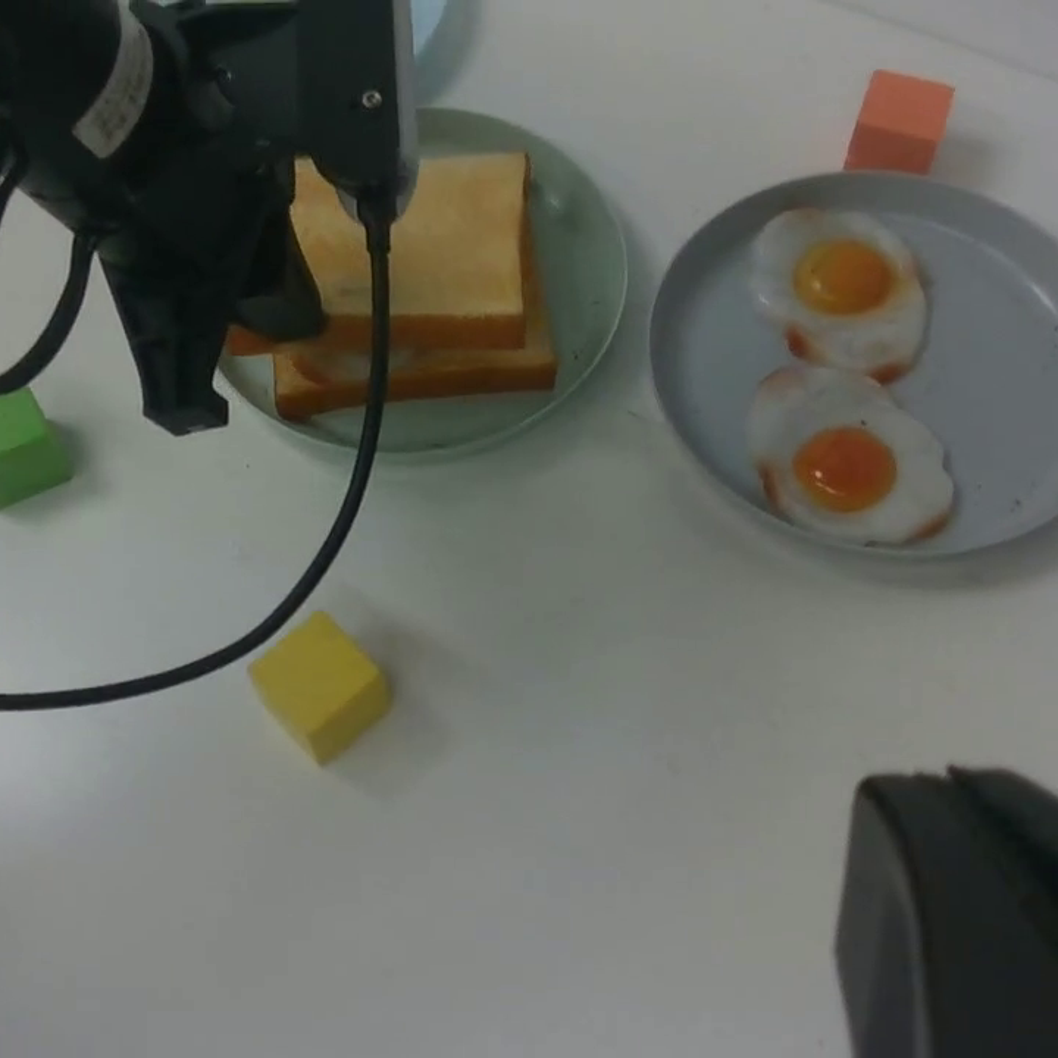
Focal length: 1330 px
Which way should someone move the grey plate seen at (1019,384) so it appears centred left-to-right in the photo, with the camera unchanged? Left
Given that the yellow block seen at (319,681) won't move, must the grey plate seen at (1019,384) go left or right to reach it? Left
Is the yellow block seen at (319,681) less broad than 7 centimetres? Yes
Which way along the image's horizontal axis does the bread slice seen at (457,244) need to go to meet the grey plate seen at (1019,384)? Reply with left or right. Right
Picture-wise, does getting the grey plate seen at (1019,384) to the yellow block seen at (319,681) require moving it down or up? Down
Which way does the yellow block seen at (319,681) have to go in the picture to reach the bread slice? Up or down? Up
